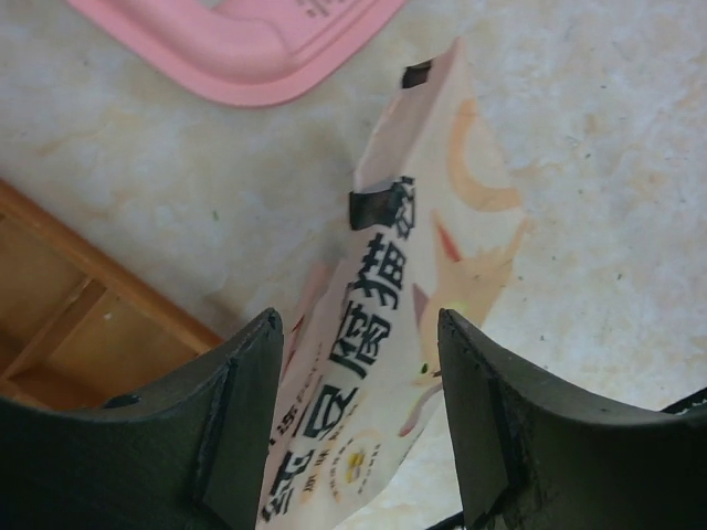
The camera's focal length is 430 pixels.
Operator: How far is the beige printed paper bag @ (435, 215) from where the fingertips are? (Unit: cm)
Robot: 8.3 cm
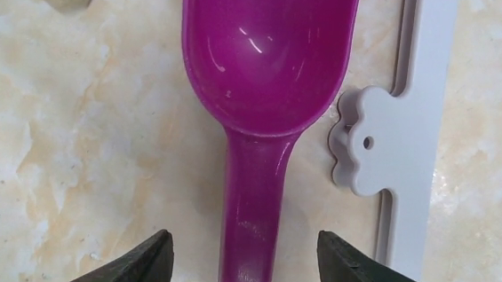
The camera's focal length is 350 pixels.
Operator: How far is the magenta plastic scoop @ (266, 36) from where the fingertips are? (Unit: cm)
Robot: 8.0 cm
